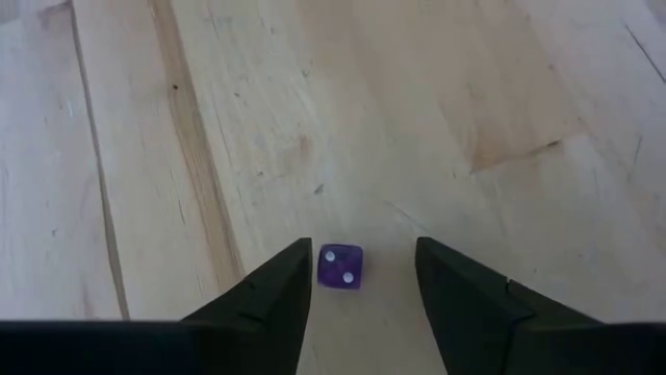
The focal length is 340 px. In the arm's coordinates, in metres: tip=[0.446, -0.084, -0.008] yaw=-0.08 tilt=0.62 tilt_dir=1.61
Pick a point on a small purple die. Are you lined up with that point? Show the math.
Small purple die: pixel (340, 267)
Where the gripper would land if lowered vertically: (367, 251)
Gap right in the picture: about -0.009 m
Gap up in the picture: about -0.006 m
Picture right, in the arm's axes = (cos(yaw), sin(yaw)) = (cos(-0.08), sin(-0.08)) = (0.997, -0.080)
Picture up, in the arm's axes = (-sin(yaw), cos(yaw)) = (0.080, 0.997)
Move = gap right * picture right + gap up * picture up = -0.009 * (0.997, -0.080) + (-0.006) * (0.080, 0.997) = (-0.009, -0.005) m
Target = tip + move = (0.446, -0.084) + (-0.009, -0.005) = (0.437, -0.089) m
Length of the move = sqrt((-0.009)^2 + (-0.005)^2) = 0.010 m
Lined up (within 0.02 m)? 0.010 < 0.02, so yes
